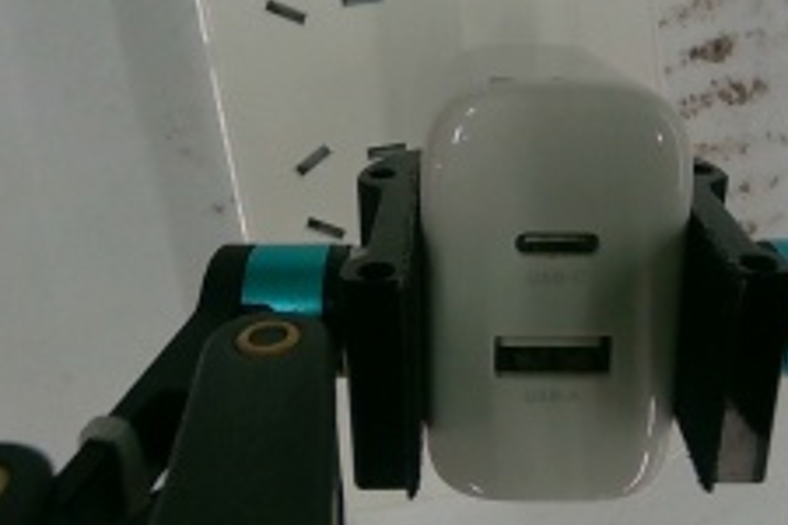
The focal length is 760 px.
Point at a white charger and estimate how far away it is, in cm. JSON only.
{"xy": [558, 327], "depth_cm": 9.0}
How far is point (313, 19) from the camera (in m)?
0.142
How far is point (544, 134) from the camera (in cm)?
8.5
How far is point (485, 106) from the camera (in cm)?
8.5
